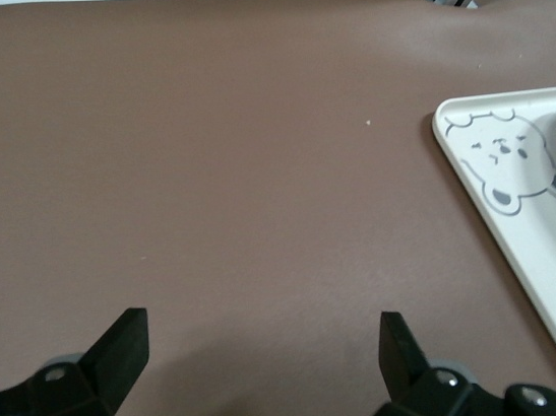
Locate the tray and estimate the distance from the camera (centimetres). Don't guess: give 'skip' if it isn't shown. (531,240), 30.7 centimeters
